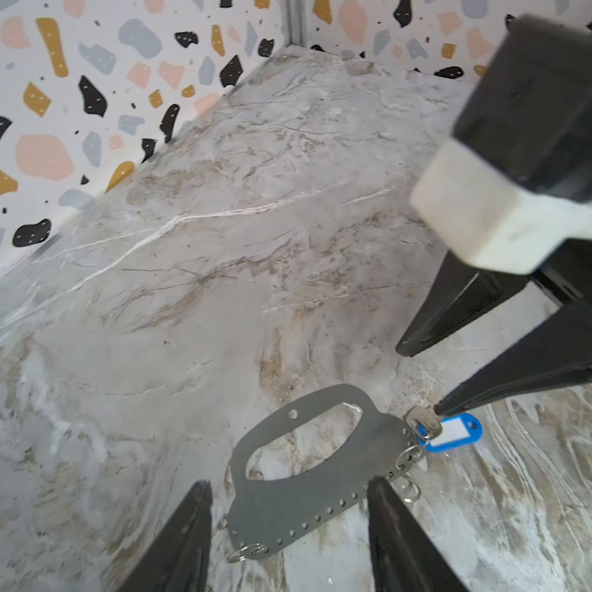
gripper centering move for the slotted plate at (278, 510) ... left: 0 centimeters and down: 14 centimeters
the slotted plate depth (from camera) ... 24 centimeters
